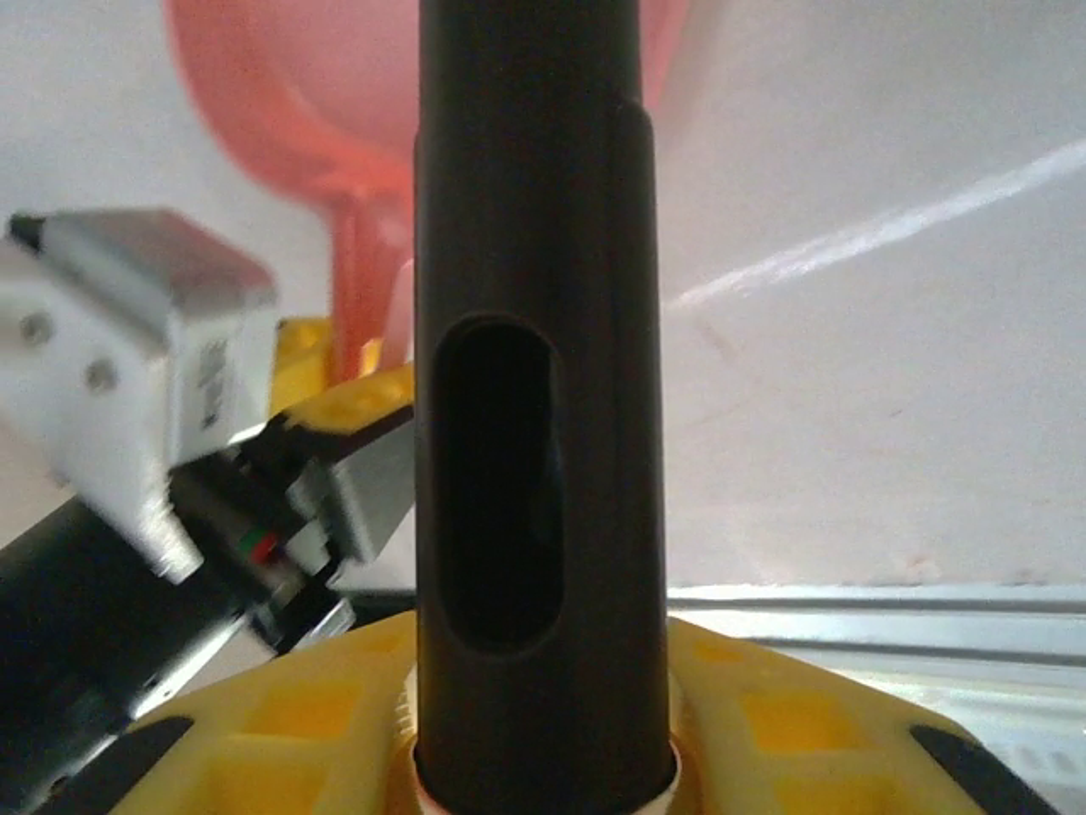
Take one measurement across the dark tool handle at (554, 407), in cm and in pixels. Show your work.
Physical span ≈ 2.2 cm
Endpoints: (418, 407), (659, 407)
Span in pixels = 659 - 418 = 241 px
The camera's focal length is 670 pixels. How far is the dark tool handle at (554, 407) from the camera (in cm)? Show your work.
Distance from the camera = focal length * physical span / span in pixels = 670 * 2.2 / 241 = 6.1 cm
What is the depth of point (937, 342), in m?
0.170
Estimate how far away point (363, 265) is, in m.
0.205
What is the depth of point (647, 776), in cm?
6.1
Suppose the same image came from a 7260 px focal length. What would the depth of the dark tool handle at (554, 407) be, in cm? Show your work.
Distance from the camera = focal length * physical span / span in pixels = 7260 * 2.2 / 241 = 66.3 cm
